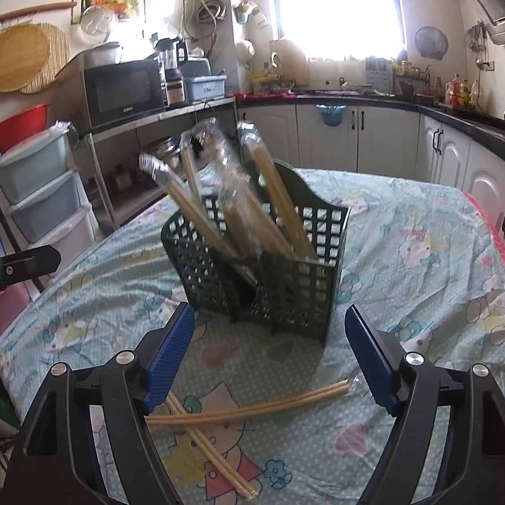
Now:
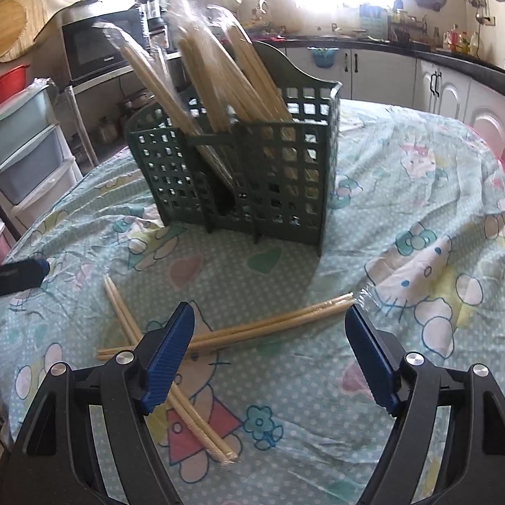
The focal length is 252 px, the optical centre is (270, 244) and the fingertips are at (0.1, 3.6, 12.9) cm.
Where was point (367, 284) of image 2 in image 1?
[359, 373]
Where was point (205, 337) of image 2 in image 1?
[234, 412]
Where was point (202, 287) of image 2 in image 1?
[230, 371]
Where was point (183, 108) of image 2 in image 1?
[217, 232]
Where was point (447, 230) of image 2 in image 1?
[432, 321]
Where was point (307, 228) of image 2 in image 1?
[315, 328]
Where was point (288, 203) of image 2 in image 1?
[301, 312]
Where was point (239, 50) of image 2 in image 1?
[263, 169]
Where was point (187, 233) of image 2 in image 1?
[214, 322]
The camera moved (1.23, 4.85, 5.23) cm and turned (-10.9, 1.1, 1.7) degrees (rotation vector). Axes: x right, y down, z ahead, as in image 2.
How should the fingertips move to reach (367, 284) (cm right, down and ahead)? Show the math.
In image 1: (359, 373)
Lens distortion: too large to triangulate
Depth ≈ 17.3 cm
Right of the camera ≈ 7.1 cm
Down from the camera ≈ 3.0 cm
Offset = (right, down, depth) - fingertips = (7.1, 3.0, 17.3) - (0.1, 3.6, 12.9) = (7.0, -0.6, 4.4) cm
Would the fingertips close on that exact spot? no
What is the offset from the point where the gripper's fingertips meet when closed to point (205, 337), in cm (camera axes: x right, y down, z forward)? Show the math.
In image 1: (234, 412)
Lens distortion: significant, but it mostly cancels in the depth
With the camera's turn undone = (234, 412) rotated by (10.9, -1.1, -1.7) degrees = (237, 351)
Shift in x = 237 - 205 = 32 px
Pixels from centre = 237 - 270 = -33 px
Depth = (focal length · move right - pixels from centre · move ahead) / shift = (252 · 1.23 - (-33) · 5.23) / 32 = (309.96 - (-172.59)) / 32 = 482.55 / 32 = 15.1 cm
Right of the camera ≈ -4.1 cm
Down from the camera ≈ 6.0 cm
Offset = (right, down, depth) - fingertips = (-4.1, 6.0, 15.1) - (0.1, 3.6, 12.9) = (-4.2, 2.4, 2.2) cm
Would the fingertips close on that exact spot? no
